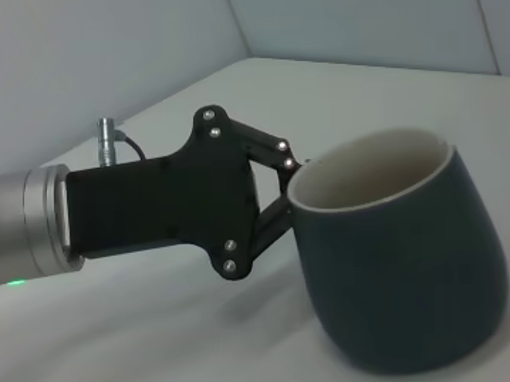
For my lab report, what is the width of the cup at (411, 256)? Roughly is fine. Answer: Approximately 0.09m.
